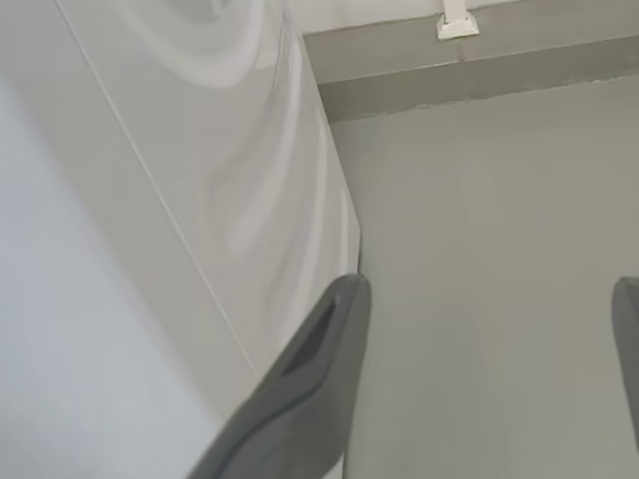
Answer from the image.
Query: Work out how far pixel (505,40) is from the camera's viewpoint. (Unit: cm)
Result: about 103.0 cm
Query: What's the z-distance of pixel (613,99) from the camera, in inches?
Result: about 36.4 in
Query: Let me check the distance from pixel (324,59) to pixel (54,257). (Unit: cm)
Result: about 93.2 cm
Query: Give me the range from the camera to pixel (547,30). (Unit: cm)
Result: about 102.6 cm
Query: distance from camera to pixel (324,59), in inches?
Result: about 44.7 in
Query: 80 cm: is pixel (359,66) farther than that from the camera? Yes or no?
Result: yes
